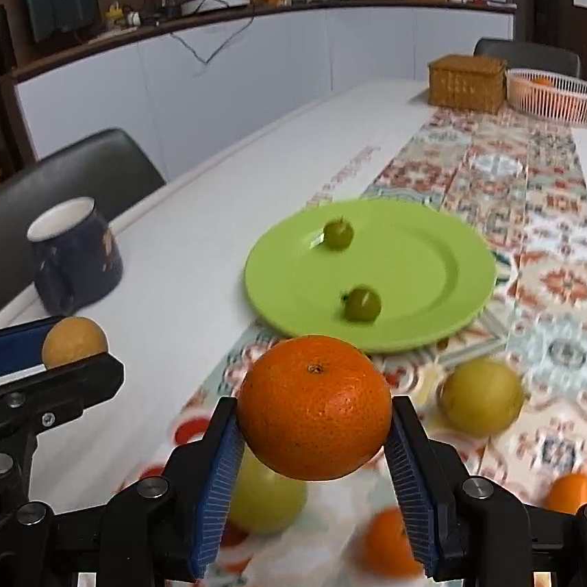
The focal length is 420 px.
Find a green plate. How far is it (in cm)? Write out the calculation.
Location: (431, 269)
Endpoints: (244, 276), (495, 276)
Span in the image = 495 - 244 = 251 px
Physical span ≈ 21.3 cm
Depth = focal length · physical span / span in the image = 420 · 21.3 / 251 = 35.6 cm
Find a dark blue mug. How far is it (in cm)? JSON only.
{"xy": [77, 257], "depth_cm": 34.9}
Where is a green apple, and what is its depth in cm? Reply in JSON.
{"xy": [267, 501], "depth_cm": 18.8}
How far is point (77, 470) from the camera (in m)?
0.24
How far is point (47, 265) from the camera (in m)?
0.33
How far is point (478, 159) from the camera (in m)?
0.58
